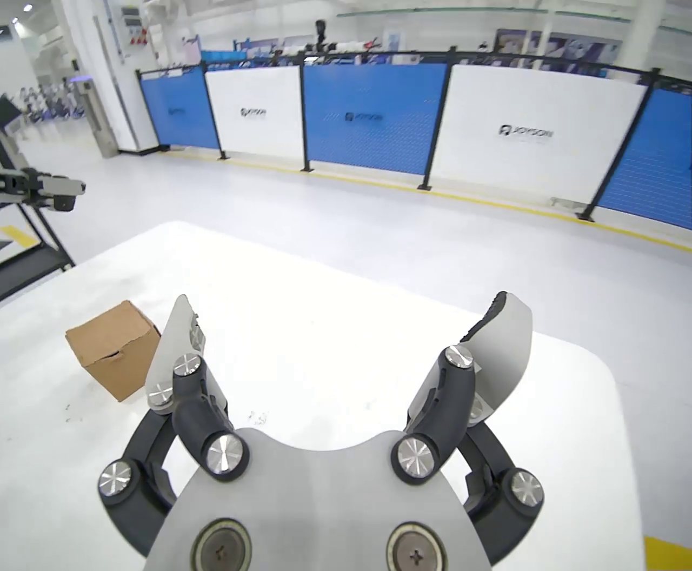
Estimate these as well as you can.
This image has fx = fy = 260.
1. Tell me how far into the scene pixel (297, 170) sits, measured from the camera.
3.139 m
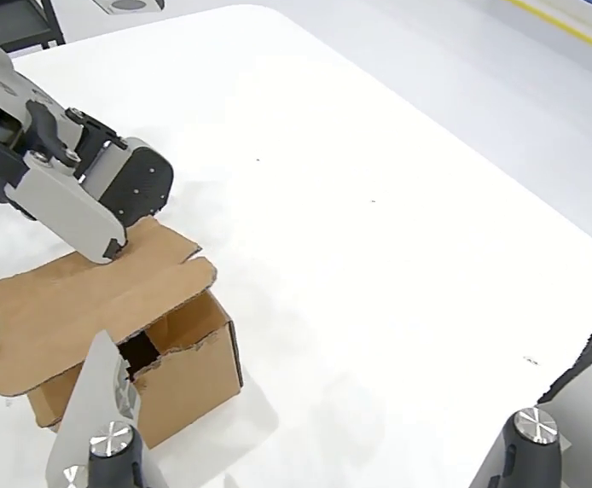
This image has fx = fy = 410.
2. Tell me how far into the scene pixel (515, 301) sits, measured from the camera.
0.295 m
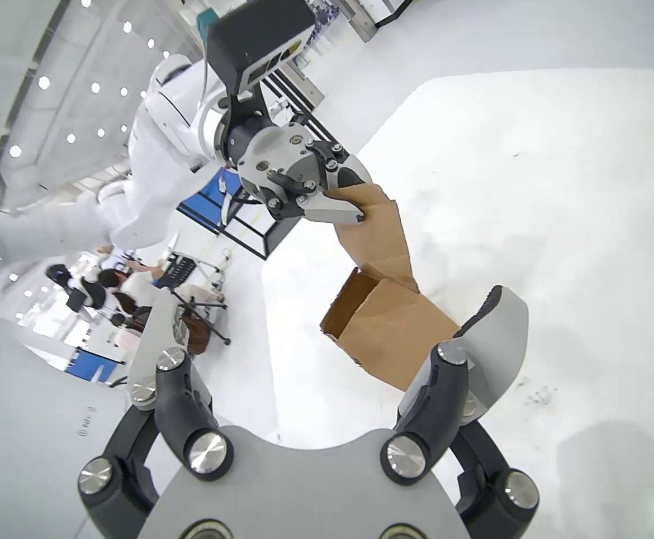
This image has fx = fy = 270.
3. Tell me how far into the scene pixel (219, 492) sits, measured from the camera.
0.052 m
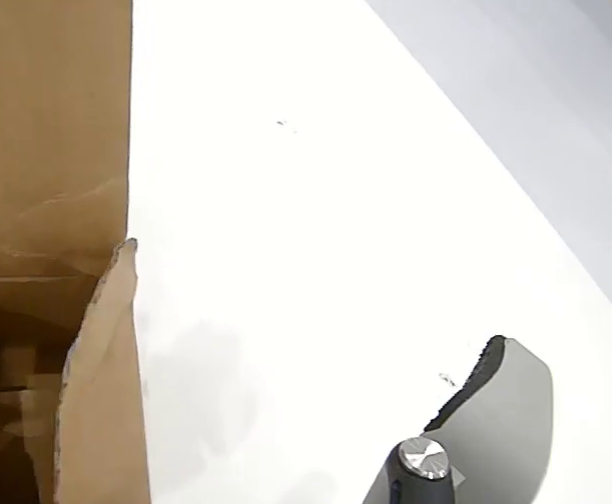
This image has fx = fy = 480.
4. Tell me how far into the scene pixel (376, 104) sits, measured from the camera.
0.353 m
